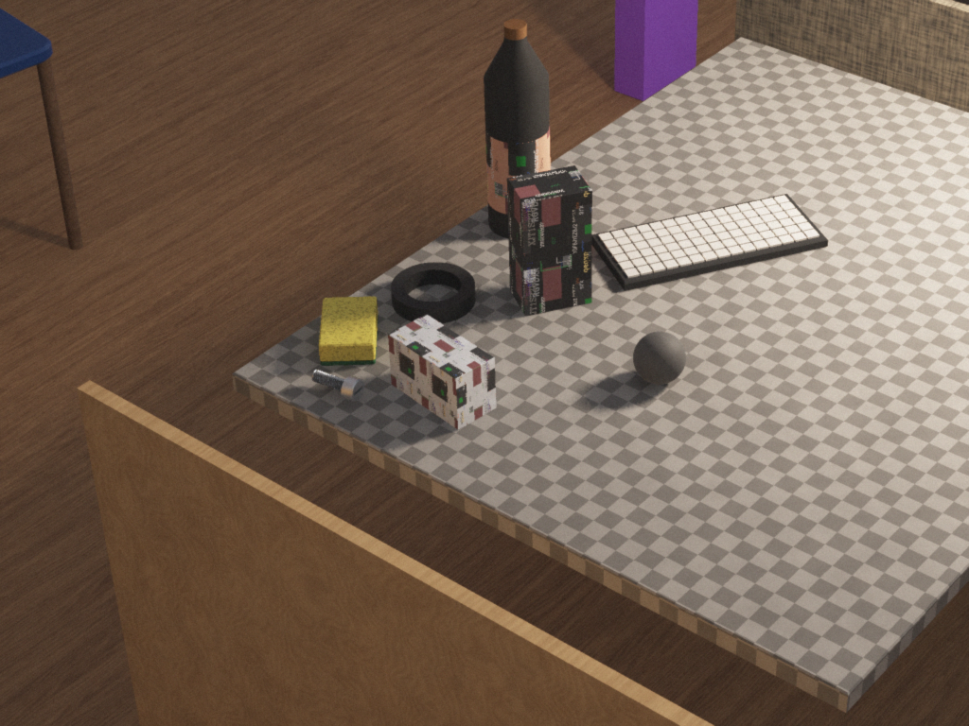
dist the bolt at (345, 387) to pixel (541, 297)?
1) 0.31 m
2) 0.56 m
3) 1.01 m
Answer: 1
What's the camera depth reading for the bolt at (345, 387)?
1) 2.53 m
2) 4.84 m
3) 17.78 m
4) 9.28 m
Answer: 1
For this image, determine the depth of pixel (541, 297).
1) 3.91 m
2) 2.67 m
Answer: 2
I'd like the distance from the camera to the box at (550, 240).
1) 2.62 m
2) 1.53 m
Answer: 1
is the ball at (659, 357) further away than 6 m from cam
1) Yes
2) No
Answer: 2
